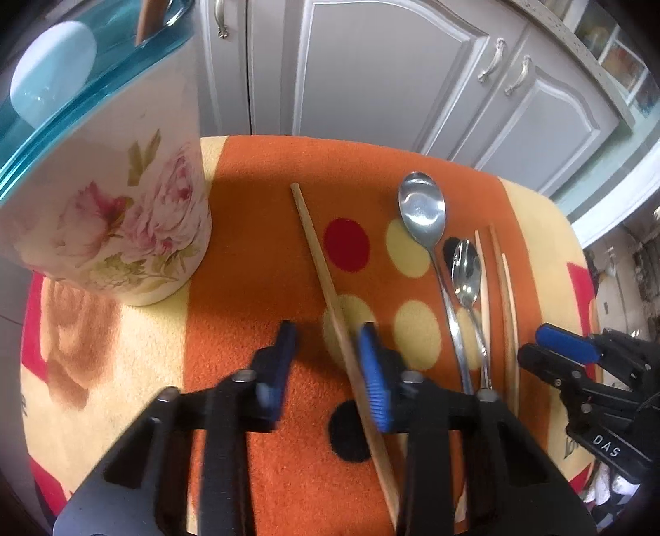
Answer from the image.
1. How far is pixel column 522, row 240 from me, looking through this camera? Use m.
About 0.181 m
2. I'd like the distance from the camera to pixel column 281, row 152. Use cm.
About 17.6 cm
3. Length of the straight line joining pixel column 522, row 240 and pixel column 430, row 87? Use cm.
About 34.6 cm
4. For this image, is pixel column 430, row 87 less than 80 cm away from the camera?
Yep
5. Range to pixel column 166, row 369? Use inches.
About 4.3 in
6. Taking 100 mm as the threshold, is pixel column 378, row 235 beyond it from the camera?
Yep
